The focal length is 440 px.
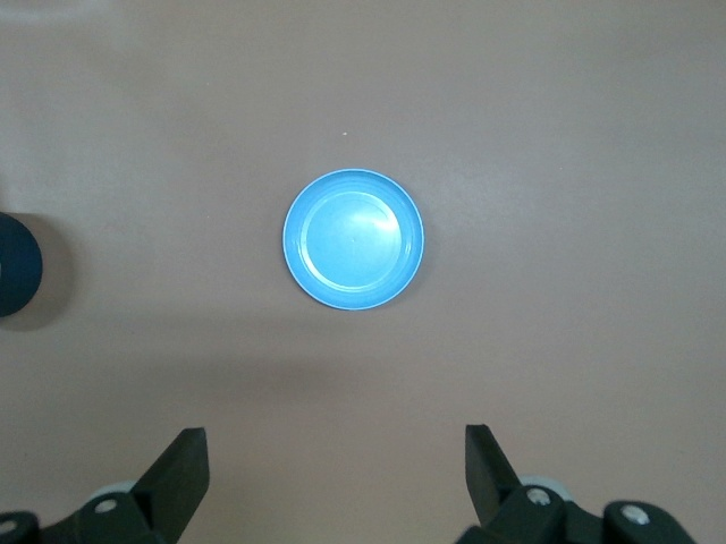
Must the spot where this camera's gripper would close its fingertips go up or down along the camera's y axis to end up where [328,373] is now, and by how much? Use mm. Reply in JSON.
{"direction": "down", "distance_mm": 87}

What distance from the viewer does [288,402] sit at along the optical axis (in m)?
0.652

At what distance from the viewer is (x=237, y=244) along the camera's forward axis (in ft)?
2.090

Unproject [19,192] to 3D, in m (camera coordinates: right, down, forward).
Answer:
(-0.506, -0.120, 0.636)

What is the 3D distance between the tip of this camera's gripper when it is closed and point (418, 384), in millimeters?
503

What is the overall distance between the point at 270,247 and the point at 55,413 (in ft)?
1.366

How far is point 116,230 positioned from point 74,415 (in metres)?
0.289

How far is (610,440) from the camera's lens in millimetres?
650

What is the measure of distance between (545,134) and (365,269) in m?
0.319

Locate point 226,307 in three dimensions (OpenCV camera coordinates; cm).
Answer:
(-20.4, 5.0, 64.3)

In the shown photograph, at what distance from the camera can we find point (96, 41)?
2.033 feet

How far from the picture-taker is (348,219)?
62.7cm

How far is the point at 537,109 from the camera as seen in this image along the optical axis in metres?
0.619

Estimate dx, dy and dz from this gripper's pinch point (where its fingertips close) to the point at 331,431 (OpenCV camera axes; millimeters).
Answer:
(-40, 176, 491)

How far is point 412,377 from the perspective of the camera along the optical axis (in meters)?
0.647

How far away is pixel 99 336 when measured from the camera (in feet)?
2.129

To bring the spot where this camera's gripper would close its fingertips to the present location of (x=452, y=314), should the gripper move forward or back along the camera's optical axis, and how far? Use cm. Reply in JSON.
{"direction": "forward", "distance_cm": 47.6}

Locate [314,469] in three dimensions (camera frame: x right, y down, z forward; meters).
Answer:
(-0.077, 0.296, 0.659)

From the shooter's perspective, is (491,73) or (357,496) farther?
(357,496)

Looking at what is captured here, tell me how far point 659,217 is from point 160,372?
2.510 ft

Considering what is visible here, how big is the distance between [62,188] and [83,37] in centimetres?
21.6

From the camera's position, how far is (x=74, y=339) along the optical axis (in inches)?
25.59

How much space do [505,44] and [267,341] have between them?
0.545 m
